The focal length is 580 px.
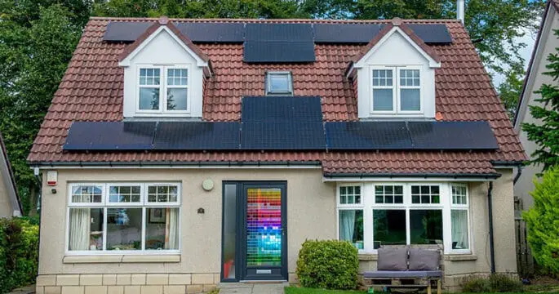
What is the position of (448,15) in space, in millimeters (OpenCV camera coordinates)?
(8854, -6865, 30391)

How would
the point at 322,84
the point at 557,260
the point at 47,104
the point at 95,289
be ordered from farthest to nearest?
1. the point at 47,104
2. the point at 322,84
3. the point at 95,289
4. the point at 557,260

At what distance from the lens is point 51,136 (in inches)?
593

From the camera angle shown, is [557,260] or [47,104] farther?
[47,104]

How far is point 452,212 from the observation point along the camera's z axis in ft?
48.2

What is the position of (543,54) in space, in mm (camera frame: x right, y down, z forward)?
(9021, -3160, 19781)

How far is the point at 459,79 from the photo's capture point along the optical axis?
17.2m

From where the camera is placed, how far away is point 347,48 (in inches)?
727

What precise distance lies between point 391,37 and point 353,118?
2.51m

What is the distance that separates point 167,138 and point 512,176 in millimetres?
8925

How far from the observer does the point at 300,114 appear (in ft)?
51.8

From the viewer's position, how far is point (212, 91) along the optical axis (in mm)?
16656

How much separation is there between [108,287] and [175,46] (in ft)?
21.6

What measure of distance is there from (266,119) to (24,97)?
16764 millimetres

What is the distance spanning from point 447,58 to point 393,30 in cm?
288

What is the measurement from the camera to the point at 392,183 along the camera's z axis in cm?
1452

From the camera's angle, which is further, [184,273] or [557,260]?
[184,273]

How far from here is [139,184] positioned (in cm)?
1474

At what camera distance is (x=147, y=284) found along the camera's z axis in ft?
46.8

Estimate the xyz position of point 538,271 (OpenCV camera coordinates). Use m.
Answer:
(7.31, 3.52, 16.39)

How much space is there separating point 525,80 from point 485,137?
707 centimetres

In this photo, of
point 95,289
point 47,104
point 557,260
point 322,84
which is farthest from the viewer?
point 47,104
